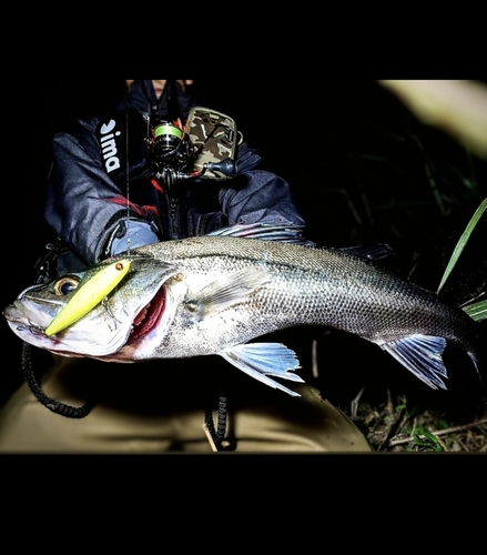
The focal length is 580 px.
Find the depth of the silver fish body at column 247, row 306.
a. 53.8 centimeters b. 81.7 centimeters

b

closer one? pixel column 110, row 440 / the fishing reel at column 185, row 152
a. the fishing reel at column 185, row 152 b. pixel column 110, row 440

a

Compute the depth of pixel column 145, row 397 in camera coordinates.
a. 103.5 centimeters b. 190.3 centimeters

a

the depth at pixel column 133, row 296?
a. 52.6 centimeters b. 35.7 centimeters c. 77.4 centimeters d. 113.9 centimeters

c

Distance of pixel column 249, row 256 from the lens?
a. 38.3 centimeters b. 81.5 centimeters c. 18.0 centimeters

b

